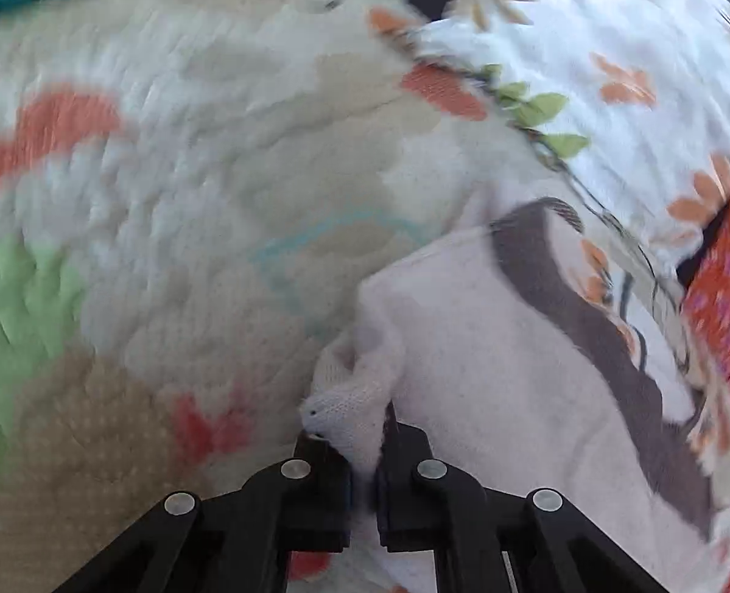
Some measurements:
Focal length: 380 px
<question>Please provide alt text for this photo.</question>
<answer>A two-fingered gripper pinches a piece of pale cloth above a quilted, patterned fabric.</answer>
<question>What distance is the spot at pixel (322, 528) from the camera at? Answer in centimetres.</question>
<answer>6.5</answer>
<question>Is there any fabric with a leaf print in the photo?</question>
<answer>Yes, there is.</answer>
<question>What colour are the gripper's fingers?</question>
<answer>The gripper's fingers are black.</answer>
